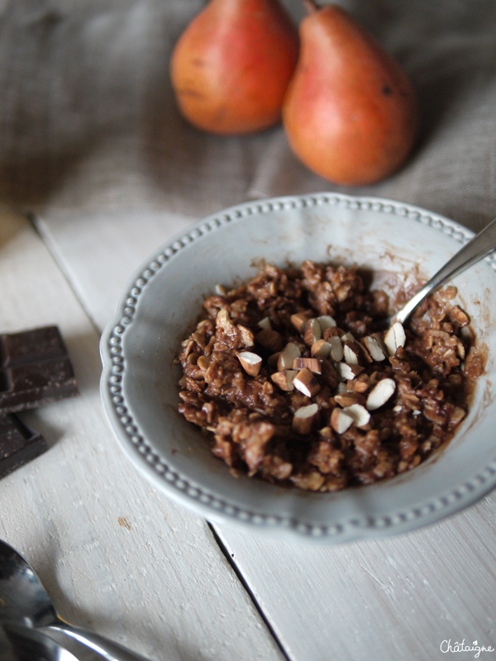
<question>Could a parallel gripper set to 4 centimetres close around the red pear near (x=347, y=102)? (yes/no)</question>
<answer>no</answer>
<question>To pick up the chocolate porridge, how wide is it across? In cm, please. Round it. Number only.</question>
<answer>12</answer>
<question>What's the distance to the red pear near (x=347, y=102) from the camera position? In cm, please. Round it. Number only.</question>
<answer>37</answer>
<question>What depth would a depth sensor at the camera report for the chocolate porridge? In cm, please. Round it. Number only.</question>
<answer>29</answer>
